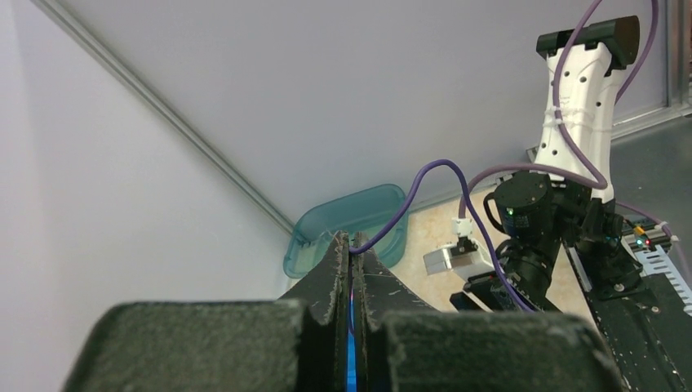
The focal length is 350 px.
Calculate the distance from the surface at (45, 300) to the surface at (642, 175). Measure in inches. Somewhere around 42.6 in.
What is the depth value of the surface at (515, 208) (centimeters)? 37.8 cm from the camera.
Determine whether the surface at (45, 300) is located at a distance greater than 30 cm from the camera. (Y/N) Y
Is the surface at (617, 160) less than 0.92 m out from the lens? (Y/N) Y
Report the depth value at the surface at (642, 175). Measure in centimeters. It's roughly 67.7 cm from the lens.
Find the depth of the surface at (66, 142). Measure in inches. Roughly 25.9 in from the viewpoint.
